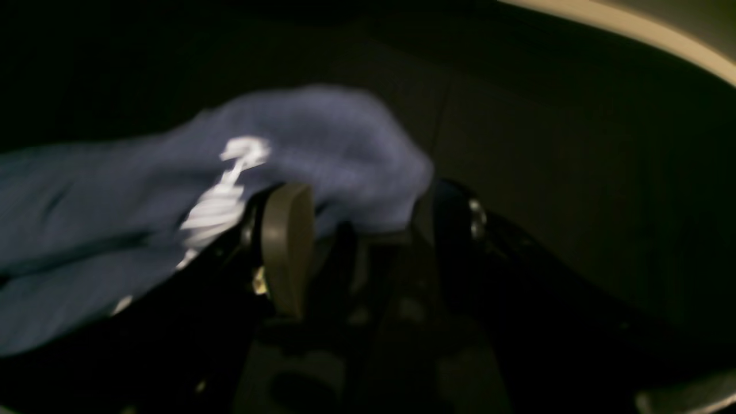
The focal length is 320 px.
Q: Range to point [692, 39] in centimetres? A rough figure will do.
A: 44cm
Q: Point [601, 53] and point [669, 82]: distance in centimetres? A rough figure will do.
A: 9cm
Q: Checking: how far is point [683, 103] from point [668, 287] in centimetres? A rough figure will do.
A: 25cm
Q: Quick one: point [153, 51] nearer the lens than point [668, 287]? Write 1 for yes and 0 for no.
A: 0
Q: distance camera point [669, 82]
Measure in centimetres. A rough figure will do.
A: 39cm
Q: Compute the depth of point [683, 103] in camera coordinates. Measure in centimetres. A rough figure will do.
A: 37cm
